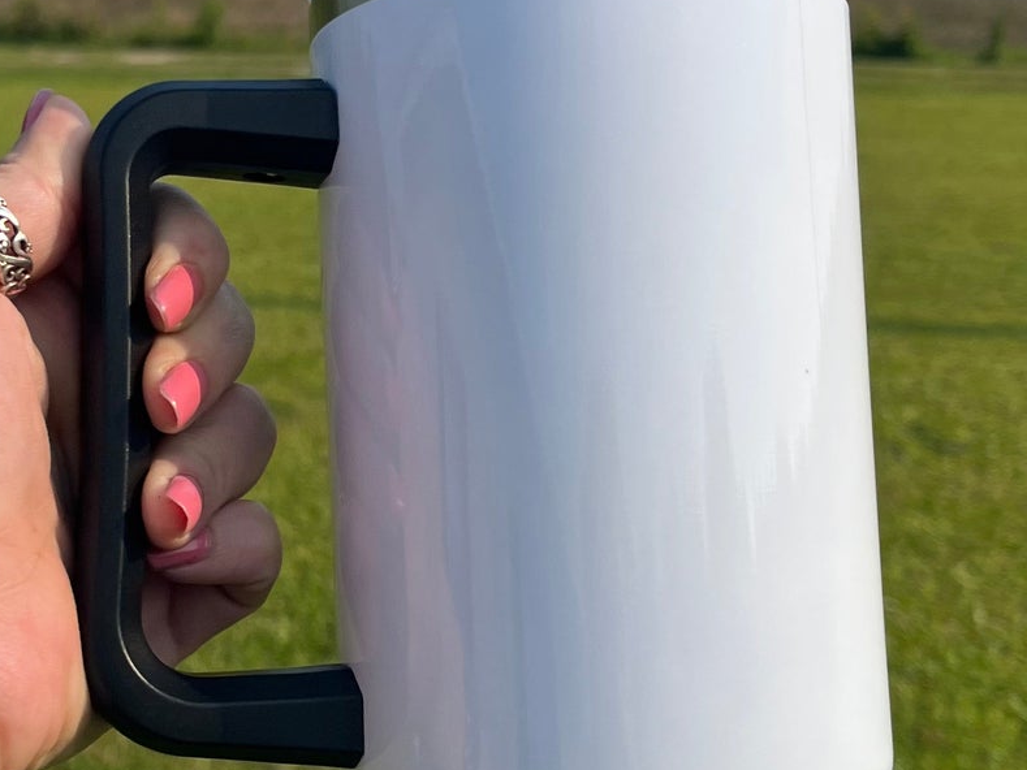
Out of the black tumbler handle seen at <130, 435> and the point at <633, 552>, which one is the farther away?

black tumbler handle seen at <130, 435>

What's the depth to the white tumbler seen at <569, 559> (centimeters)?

39.0

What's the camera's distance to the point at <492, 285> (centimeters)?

39.5

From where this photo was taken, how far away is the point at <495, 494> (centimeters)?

39.4

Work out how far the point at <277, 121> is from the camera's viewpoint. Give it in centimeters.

42.4

